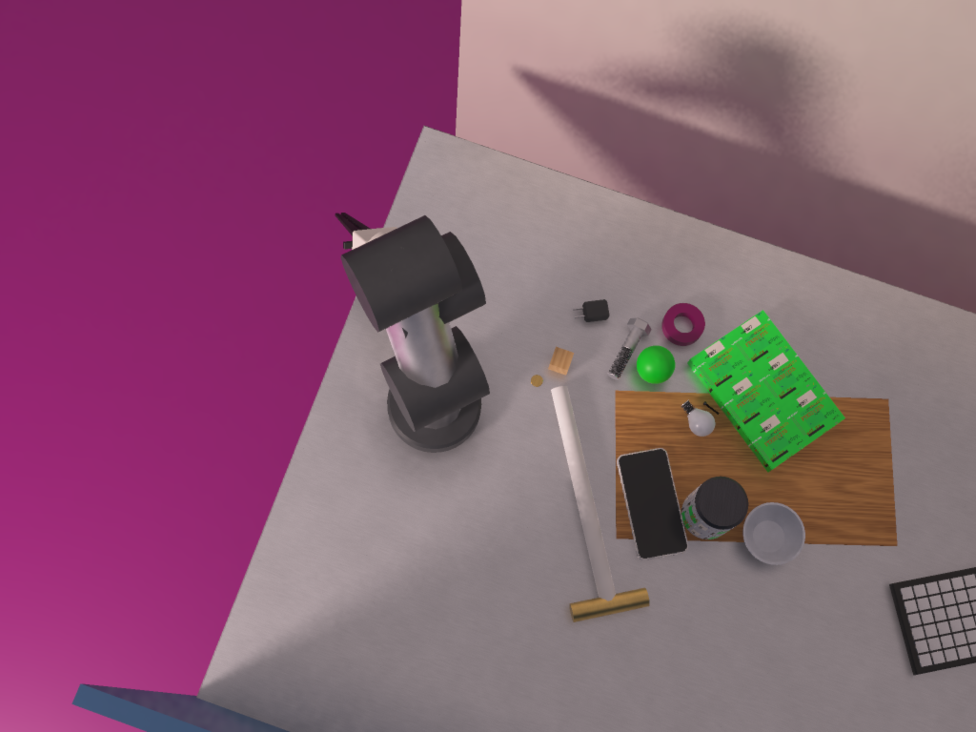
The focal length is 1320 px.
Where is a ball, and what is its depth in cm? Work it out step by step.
Pixel: (656, 364)
Edges: (655, 345), (655, 383)
Span in pixels = 383 - 345 = 38 px
Physical span ~ 5.6 cm
Distance = focal length * physical span / span in pixels = 1320 * 5.6 / 38 = 194.5 cm
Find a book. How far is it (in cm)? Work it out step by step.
Pixel: (765, 391)
Edges: (725, 335), (806, 445)
Span in pixels = sqrt((806 - 725)**2 + (445 - 335)**2) = 137 px
Physical span ~ 19.9 cm
Distance = focal length * physical span / span in pixels = 1320 * 19.9 / 137 = 191.7 cm
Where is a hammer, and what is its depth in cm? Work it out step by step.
Pixel: (591, 525)
Edges: (562, 386), (611, 614)
Span in pixels = sqrt((611 - 562)**2 + (614 - 386)**2) = 233 px
Physical span ~ 33.3 cm
Distance = focal length * physical span / span in pixels = 1320 * 33.3 / 233 = 188.7 cm
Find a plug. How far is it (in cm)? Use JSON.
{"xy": [594, 311], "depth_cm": 196.3}
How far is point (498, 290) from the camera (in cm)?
198.6
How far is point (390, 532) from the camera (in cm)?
188.4
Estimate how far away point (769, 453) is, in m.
1.912
